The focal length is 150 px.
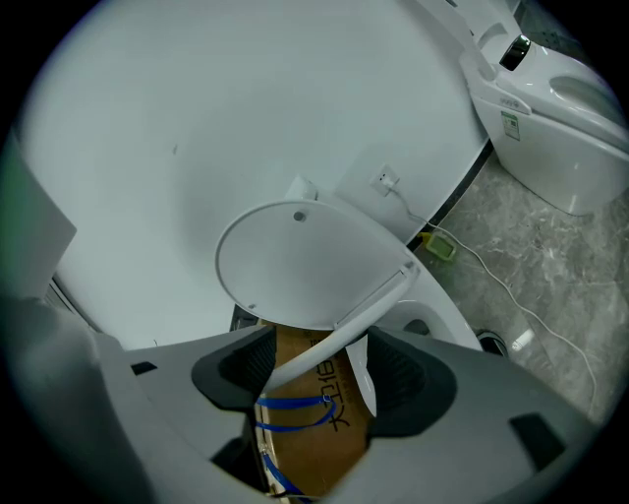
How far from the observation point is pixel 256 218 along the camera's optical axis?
8.76 inches

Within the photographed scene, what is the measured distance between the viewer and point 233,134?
28.5 cm

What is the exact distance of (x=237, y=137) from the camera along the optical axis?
29.3 centimetres

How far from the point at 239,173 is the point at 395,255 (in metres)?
0.453

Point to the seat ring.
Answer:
(340, 331)

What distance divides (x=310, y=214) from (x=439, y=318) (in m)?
0.359

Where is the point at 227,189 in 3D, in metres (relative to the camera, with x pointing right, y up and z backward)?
(-0.260, 0.187, -0.373)

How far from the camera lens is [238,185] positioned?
37.4 cm

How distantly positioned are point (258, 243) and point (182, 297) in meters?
0.775

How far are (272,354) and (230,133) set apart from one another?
46.0 cm

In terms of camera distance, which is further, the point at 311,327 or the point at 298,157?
the point at 311,327

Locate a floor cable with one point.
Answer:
(497, 277)

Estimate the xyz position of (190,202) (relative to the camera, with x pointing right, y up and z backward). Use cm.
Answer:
(-39.2, 16.0, -36.3)

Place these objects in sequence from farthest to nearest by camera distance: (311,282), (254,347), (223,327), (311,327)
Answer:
(223,327) → (311,327) → (311,282) → (254,347)

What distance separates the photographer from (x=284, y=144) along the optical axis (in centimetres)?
33.4

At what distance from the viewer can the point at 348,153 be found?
1.248 feet

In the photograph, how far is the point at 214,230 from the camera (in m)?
0.445

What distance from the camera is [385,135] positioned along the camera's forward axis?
1.174 ft

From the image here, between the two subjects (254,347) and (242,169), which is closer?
(254,347)
